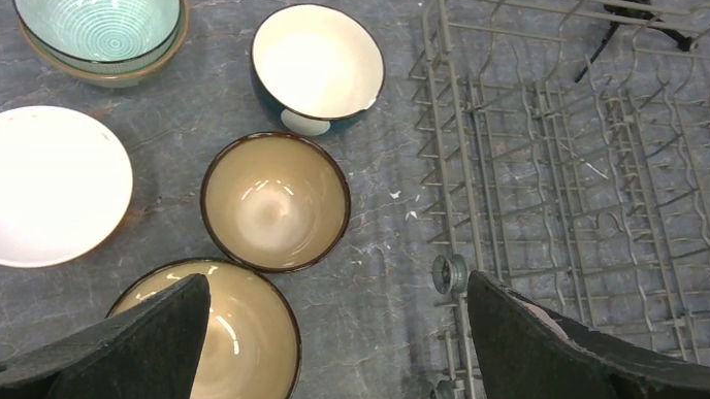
Please find the distance between the tan bowl at (276, 193) and the gripper's fingertips. Roughly is fine. Don't use digits.
Answer:
Twenty-four centimetres.
what sideways move puts the gripper in line with the dish rack at (601, 200)? Roughly is fine. Don't use digits.
Answer:
Right twenty-eight centimetres.
If the hand keeps moving straight where it points, how far until the fingertips are level with the dish rack at (601, 200)? Roughly is fine. Don't use digits.
Answer:
Twenty-five centimetres.
